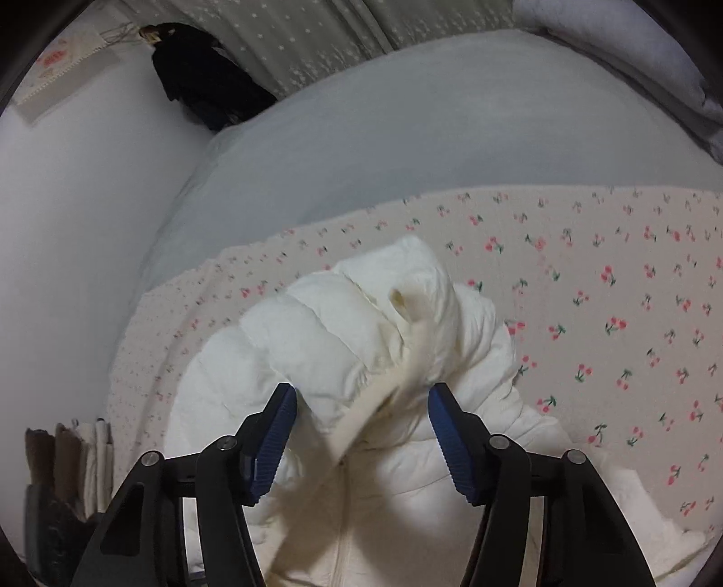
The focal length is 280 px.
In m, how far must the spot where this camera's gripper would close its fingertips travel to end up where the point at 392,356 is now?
0.023

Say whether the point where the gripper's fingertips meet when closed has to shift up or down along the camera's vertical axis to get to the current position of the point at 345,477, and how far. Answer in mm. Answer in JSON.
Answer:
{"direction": "down", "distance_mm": 56}

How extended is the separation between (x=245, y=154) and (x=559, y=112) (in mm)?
729

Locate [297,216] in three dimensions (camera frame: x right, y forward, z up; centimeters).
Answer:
(-8.9, 34.7, 13.0)

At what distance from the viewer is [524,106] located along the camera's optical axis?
10.05 inches

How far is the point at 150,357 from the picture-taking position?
0.377 m

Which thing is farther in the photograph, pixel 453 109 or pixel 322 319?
pixel 453 109

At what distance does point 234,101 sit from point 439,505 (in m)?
2.164

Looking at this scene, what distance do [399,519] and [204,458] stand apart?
0.382 feet

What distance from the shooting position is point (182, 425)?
12.5 centimetres

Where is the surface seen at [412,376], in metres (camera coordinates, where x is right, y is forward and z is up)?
(0.021, 0.116, -0.027)

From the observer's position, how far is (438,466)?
131 millimetres

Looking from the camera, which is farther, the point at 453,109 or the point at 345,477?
the point at 453,109

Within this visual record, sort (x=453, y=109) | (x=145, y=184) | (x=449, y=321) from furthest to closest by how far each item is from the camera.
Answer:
(x=145, y=184) → (x=453, y=109) → (x=449, y=321)

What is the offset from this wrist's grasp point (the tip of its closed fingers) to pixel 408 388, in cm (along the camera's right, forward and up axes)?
(1.8, -1.2, 0.5)

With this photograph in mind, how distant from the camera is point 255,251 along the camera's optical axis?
33.8cm

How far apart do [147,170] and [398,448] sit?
1.839 metres

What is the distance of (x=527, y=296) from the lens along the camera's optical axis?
16.7cm

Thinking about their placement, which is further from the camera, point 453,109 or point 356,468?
point 453,109

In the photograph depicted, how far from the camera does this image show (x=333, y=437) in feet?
0.376

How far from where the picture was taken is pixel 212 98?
47.47 inches

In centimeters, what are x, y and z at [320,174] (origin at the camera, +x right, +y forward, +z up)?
(-6.4, 37.3, 20.6)

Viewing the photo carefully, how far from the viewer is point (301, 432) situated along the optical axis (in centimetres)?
11.4

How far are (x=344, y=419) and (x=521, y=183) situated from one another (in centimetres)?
24.9

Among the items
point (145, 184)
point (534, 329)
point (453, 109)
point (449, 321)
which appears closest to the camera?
point (449, 321)

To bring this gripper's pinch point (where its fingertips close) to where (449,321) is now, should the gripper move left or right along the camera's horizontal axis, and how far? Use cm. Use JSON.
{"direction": "right", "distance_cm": 3.8}
